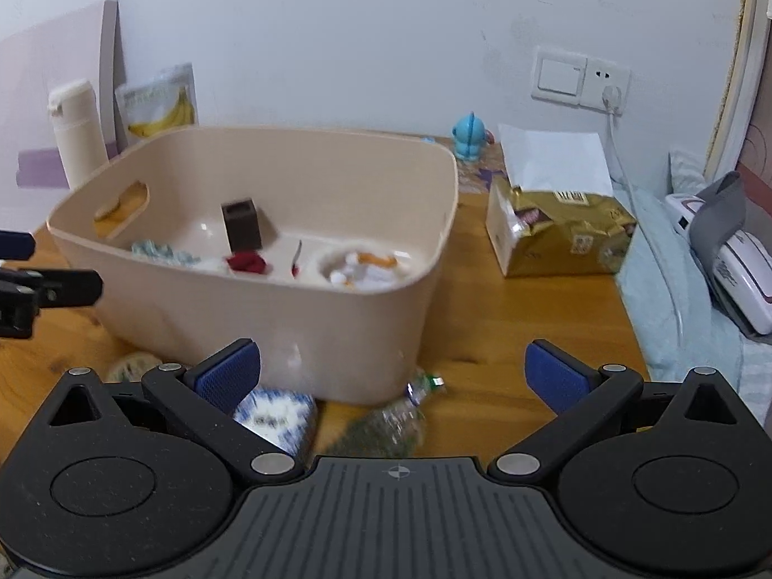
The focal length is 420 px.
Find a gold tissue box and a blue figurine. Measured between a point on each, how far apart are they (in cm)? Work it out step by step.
Gold tissue box: at (539, 233), depth ≈ 35.8 cm
Blue figurine: at (468, 132), depth ≈ 58.3 cm
Offset in the image plane ≈ 15.6 cm
Depth offset = 58.3 − 35.8 = 22.5 cm
Total distance = √(offset in the image plane² + depth offset²) = √(15.6² + 22.5²) = 27.4 cm
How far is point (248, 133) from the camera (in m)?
0.370
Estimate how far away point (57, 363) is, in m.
0.261
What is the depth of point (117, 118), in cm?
67.6
